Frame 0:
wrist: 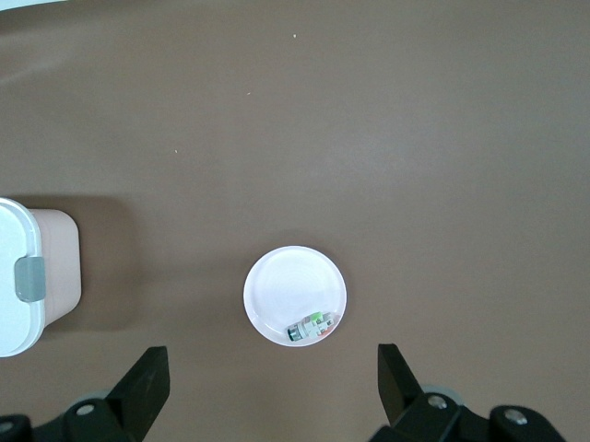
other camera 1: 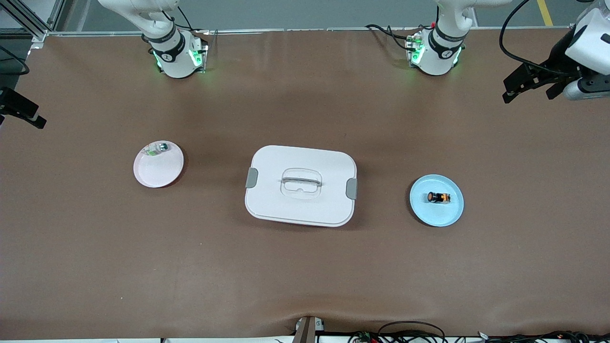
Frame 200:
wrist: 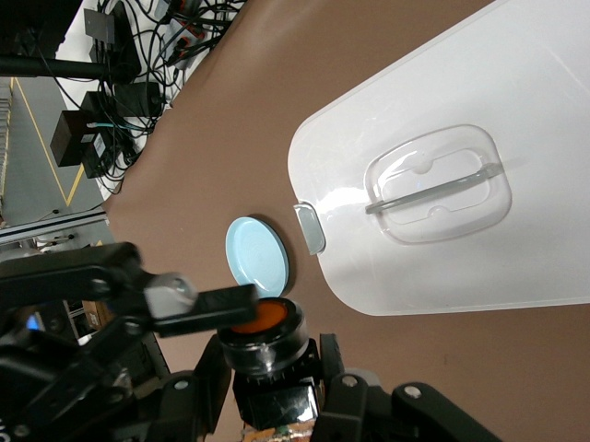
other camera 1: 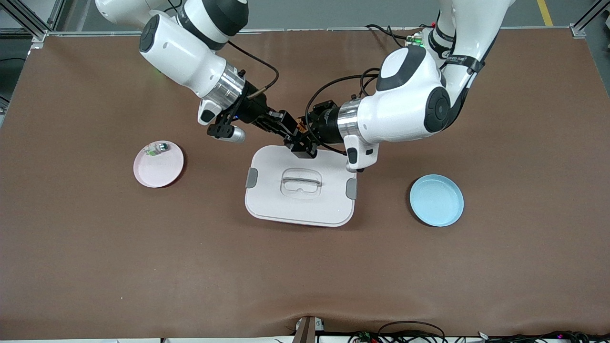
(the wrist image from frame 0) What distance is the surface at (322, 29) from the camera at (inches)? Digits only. 24.4
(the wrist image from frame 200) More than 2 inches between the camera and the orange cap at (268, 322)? yep
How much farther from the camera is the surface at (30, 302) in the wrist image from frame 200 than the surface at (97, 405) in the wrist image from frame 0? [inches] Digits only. 1.6
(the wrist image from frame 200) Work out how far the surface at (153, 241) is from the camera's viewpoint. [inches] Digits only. 42.2
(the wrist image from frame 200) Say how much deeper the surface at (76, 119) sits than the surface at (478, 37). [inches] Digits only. 29.6
